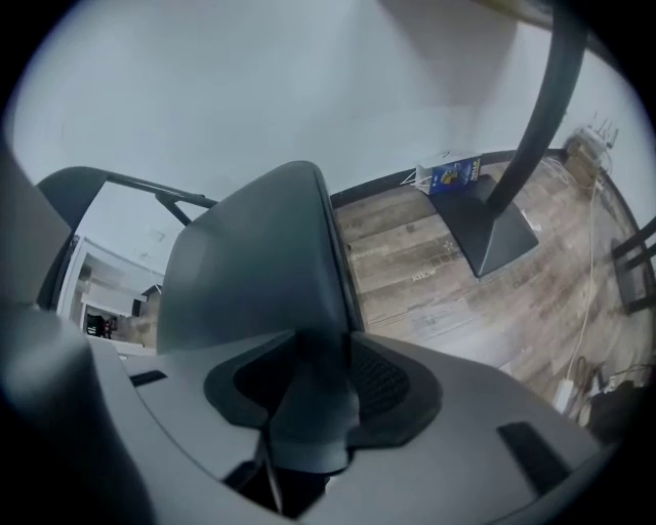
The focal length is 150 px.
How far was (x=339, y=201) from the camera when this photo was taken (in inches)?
25.41

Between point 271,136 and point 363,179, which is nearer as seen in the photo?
point 271,136

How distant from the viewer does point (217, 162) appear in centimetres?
38.6

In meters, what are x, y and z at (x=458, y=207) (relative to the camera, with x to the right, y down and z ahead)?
(0.526, -0.204, 0.486)

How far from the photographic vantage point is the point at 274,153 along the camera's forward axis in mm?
416

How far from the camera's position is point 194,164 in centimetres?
35.9

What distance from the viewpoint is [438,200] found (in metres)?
0.529

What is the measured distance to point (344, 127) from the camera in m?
0.383

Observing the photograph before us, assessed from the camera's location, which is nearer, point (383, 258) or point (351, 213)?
point (383, 258)

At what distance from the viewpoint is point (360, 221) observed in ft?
2.019

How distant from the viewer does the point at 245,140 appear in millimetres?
358

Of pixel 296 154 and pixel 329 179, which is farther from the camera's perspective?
pixel 329 179

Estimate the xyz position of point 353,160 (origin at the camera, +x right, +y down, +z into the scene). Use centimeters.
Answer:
(9.7, -34.9, 49.0)

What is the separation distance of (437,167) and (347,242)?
0.438m

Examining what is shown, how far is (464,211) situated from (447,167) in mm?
183

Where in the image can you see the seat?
[252, 268]

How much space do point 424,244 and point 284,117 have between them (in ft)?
1.975

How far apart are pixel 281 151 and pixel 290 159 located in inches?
1.61
